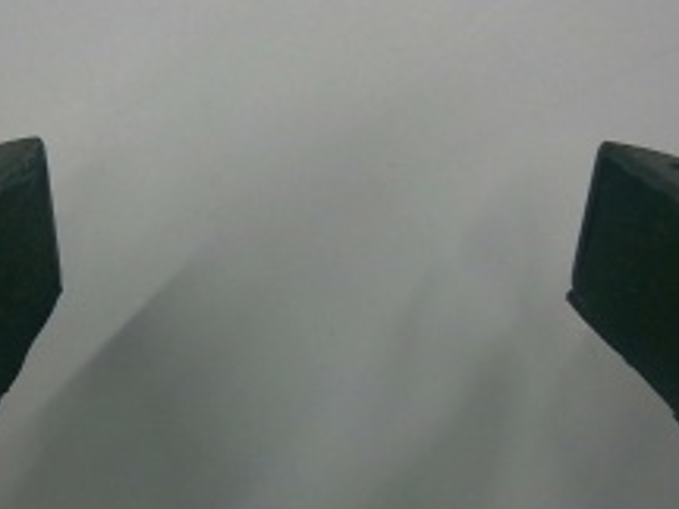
nearer the camera, the spot at column 344, row 262 or the spot at column 605, row 243 = spot at column 605, row 243
depth separation the spot at column 655, row 268 to the spot at column 400, row 111 (centimeters) = 4.7
the spot at column 645, row 196 distance from lens (centimeters) = 8.8
the spot at column 268, row 328 depth (centimeters) = 11.2
depth to the spot at column 271, row 447 (centimeters) = 10.3
